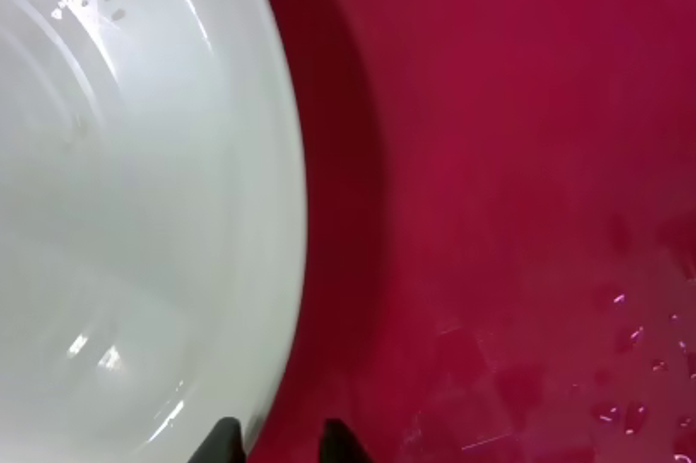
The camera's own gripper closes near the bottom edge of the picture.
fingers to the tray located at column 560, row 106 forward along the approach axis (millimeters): 26
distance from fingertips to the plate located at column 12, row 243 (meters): 0.07
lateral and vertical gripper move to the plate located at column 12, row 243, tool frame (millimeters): left: 58, up: 21
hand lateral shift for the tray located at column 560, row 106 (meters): right: 0.05
